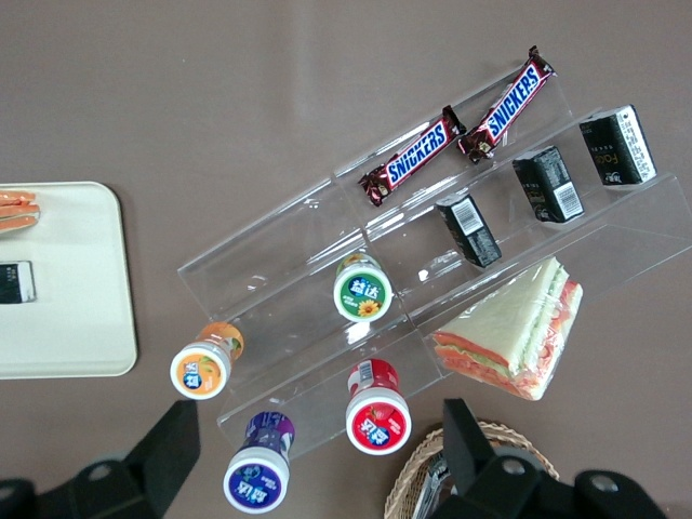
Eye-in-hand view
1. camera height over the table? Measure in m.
0.550
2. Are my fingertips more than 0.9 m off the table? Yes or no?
no
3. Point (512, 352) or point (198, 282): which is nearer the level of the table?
point (198, 282)
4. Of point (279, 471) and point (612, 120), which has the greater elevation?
point (279, 471)
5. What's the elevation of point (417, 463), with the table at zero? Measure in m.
0.049
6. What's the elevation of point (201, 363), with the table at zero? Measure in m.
0.173
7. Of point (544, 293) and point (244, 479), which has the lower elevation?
point (544, 293)
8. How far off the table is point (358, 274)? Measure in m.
0.168
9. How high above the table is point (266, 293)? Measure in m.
0.000
